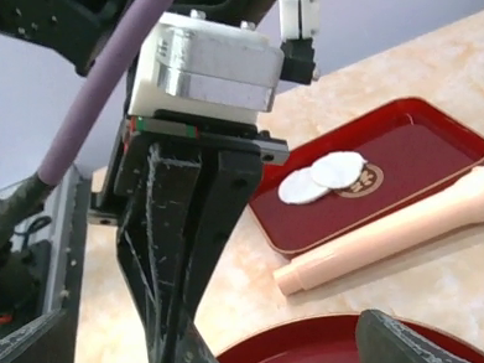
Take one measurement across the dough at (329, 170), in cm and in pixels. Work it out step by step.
Physical size ≈ 5.7 cm
Edges: (311, 170), (362, 170)
Size in pixels = 362 - 311 = 51 px
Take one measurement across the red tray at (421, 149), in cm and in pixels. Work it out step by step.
Physical size ≈ 23.8 cm
Edges: (258, 222), (460, 124)
Size in pixels = √((460 - 258)² + (222 - 124)²) = 225 px
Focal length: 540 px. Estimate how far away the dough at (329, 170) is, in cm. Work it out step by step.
Depth = focal length · physical size / size in pixels = 540 · 5.7 / 51 = 60.4 cm
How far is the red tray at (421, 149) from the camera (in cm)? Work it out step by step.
Depth = focal length · physical size / size in pixels = 540 · 23.8 / 225 = 57.1 cm
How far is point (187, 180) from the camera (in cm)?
23.5
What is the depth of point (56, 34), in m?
0.290
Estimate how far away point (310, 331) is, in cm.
44.1
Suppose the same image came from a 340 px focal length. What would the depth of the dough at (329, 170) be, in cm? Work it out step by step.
Depth = focal length · physical size / size in pixels = 340 · 5.7 / 51 = 38.0 cm
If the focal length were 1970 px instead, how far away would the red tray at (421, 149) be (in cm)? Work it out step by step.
Depth = focal length · physical size / size in pixels = 1970 · 23.8 / 225 = 208.4 cm
